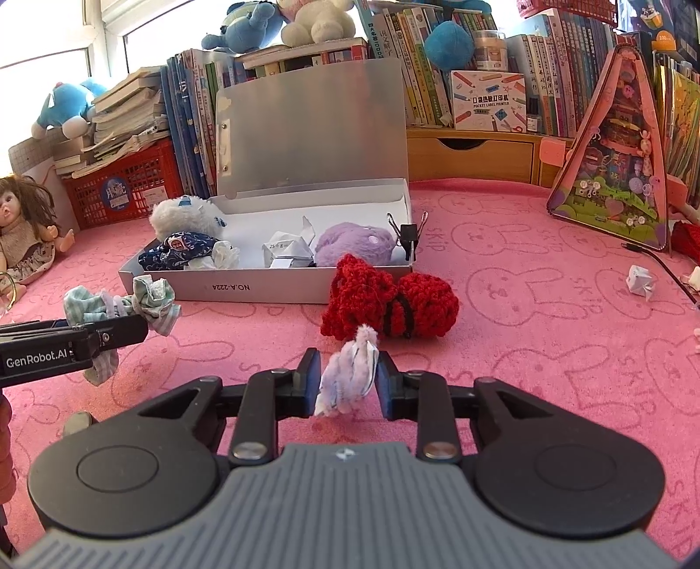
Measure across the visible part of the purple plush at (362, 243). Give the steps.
Real span ≈ 7.3 cm
Edges: (316, 245), (396, 243)
Span in the image = √((396 - 316)² + (245 - 243)²) = 80 px
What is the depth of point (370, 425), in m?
0.167
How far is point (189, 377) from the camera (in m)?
0.206
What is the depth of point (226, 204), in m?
0.465
